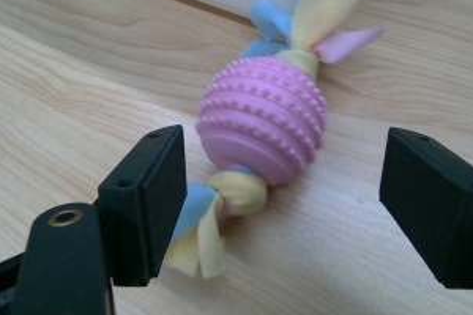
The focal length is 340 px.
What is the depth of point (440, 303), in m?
0.144
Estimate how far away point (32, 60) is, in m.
0.215
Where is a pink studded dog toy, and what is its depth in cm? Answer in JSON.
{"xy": [262, 107], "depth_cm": 12.9}
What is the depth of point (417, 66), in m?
0.209
